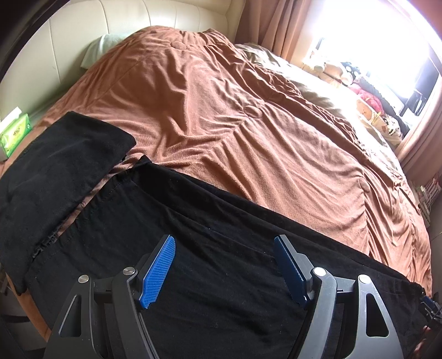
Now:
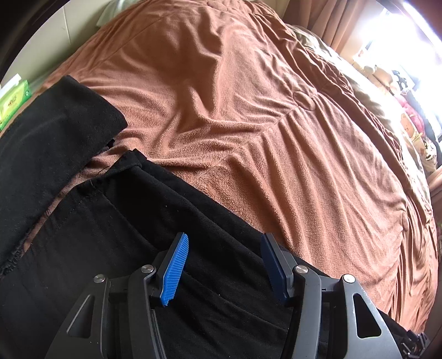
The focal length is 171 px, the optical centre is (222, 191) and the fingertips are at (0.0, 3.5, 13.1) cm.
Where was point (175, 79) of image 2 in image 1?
[156, 111]
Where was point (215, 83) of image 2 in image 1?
[185, 111]
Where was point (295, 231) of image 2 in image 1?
[253, 193]
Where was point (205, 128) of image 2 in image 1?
[184, 142]
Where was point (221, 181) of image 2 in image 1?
[199, 171]
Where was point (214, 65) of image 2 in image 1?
[183, 98]
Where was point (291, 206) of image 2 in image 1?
[247, 180]
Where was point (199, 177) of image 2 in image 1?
[185, 170]
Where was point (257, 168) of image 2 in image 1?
[220, 161]
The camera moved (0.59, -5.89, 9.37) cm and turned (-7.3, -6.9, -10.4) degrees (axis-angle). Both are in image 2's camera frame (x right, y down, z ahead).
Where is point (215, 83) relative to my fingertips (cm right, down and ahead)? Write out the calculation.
In image 1: (185, 111)
Lens distortion: too large to triangulate
Depth ≈ 21.0 cm
Right of the camera ≈ -1.0 cm
Down from the camera ≈ -15.6 cm
From the fingertips = (right, down, depth) - fingertips = (-1.0, -15.6, 21.0) - (0.0, 3.5, 13.1) = (-1.0, -19.1, 7.9) cm
Between the fingers? no
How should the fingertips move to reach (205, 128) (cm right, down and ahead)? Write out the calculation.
In image 1: (184, 142)
Lens distortion: too large to triangulate
Depth ≈ 18.1 cm
Right of the camera ≈ -1.9 cm
Down from the camera ≈ -7.0 cm
From the fingertips = (right, down, depth) - fingertips = (-1.9, -7.0, 18.1) - (0.0, 3.5, 13.1) = (-1.9, -10.5, 5.0) cm
Between the fingers? no
